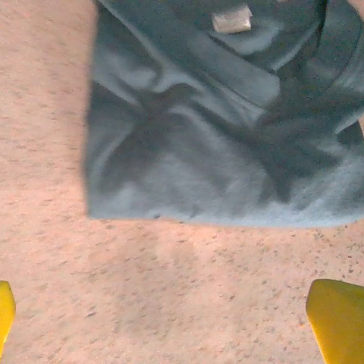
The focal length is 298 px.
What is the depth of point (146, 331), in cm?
23.2
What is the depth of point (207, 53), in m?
0.21
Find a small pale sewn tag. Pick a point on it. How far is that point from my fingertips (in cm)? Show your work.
Where the fingertips would meet: at (159, 295), depth ≈ 9.3 cm
Small pale sewn tag: at (230, 20), depth ≈ 21.8 cm
Ahead = object depth − fingertip depth = 21.8 − 9.3 = 12.5 cm
Right of the fingertips ≈ 5.4 cm
Down from the fingertips ≈ -15.7 cm
Straight-line distance = √(ahead² + right² + down²) = √(12.5² + 5.4² + (-15.7)²) = 20.8 cm
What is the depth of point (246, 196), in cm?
21.1
